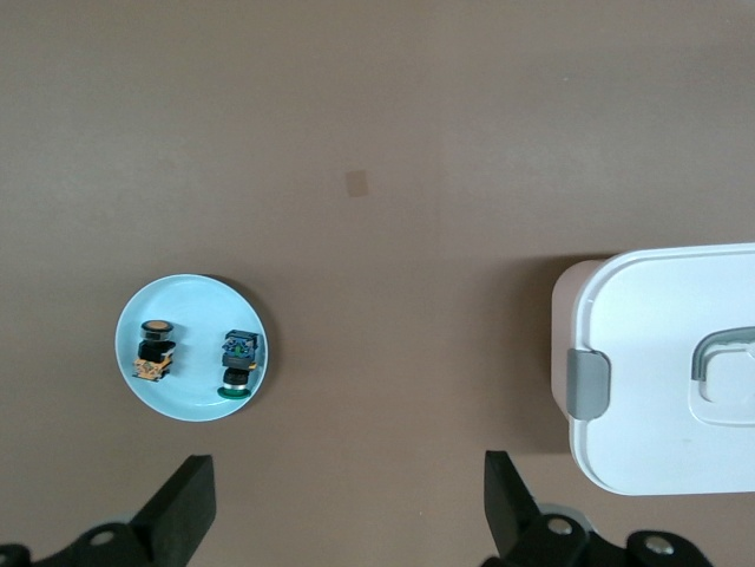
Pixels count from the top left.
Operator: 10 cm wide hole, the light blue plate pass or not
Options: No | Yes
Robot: No
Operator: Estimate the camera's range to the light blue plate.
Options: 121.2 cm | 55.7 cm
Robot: 55.7 cm
